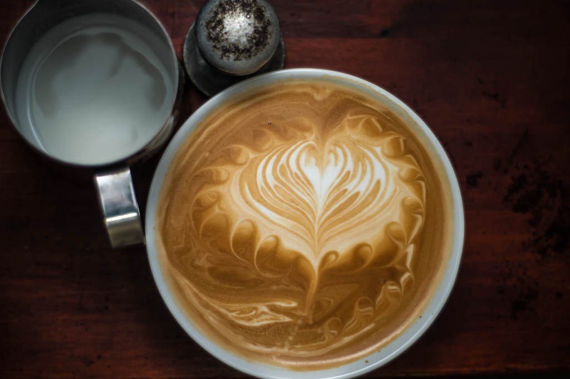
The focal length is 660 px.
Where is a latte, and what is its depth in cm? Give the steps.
Location: (304, 226)
Edges: (160, 257), (447, 191)
Size in the image = sqrt((447 - 160)^2 + (257 - 191)^2) = 294 px
True size ≈ 10.7 cm
Depth = focal length * true size / size in the image = 660 * 10.7 / 294 = 24.0 cm
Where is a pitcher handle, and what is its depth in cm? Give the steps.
Location: (119, 207)
Edges: (111, 171), (128, 245)
Size in the image = sqrt((128 - 111)^2 + (245 - 171)^2) = 76 px
True size ≈ 2.5 cm
Depth = focal length * true size / size in the image = 660 * 2.5 / 76 = 21.7 cm
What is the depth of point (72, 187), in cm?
25.8
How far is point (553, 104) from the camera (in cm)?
27.0
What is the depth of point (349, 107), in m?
0.242
